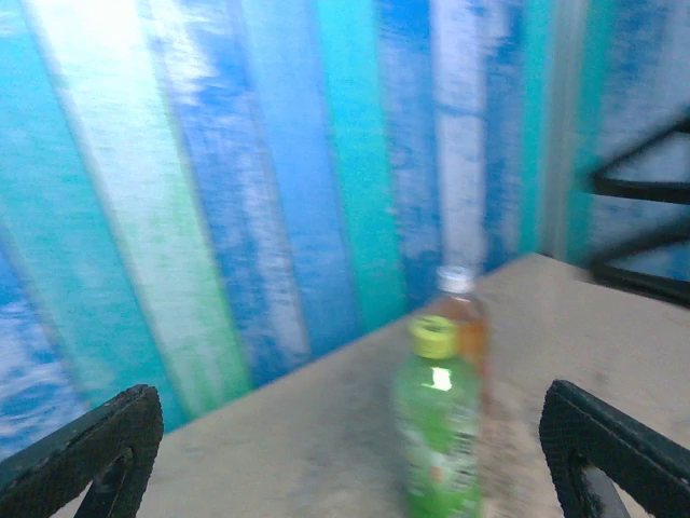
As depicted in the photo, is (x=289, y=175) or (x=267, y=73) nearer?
(x=267, y=73)

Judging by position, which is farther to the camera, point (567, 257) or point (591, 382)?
point (567, 257)

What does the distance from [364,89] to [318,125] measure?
0.086 metres

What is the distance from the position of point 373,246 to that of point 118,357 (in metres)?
0.377

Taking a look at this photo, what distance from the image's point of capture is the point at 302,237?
0.586 m

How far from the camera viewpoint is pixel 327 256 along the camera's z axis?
0.615 meters

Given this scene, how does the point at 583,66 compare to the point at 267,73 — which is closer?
the point at 267,73

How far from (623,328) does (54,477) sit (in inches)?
27.73

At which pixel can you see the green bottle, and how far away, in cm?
(437, 432), 30.8 cm

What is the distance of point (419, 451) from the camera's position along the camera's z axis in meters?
0.325

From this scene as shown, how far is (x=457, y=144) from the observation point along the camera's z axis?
0.687m

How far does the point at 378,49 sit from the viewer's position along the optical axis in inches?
22.30

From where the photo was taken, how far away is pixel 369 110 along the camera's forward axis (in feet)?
1.922

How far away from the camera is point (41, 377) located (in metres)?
0.460

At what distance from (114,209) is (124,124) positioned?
9.1 cm

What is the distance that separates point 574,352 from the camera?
0.574m

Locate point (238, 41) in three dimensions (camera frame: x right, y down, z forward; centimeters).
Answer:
(-12.2, -24.6, 47.3)

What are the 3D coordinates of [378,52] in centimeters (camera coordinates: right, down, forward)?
(4.3, -28.0, 56.7)
